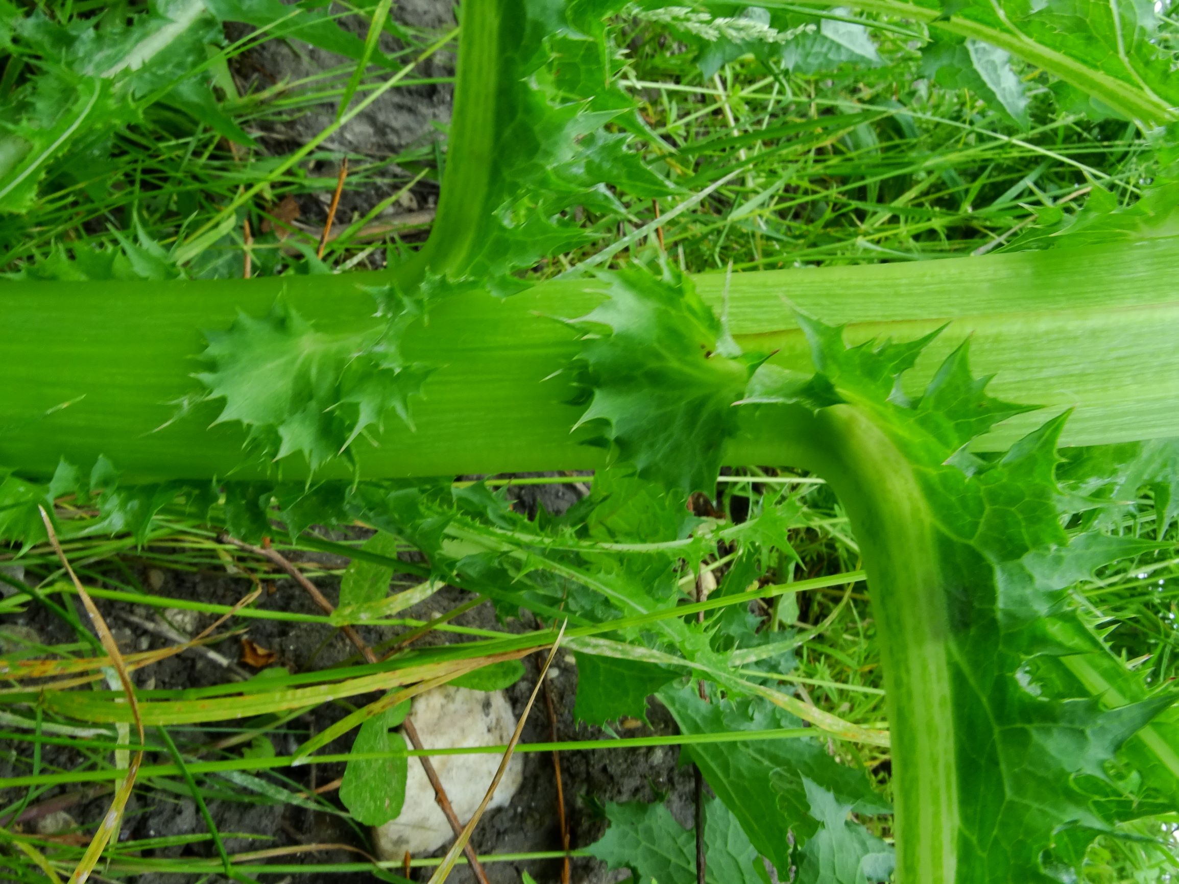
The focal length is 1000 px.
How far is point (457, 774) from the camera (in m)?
0.210
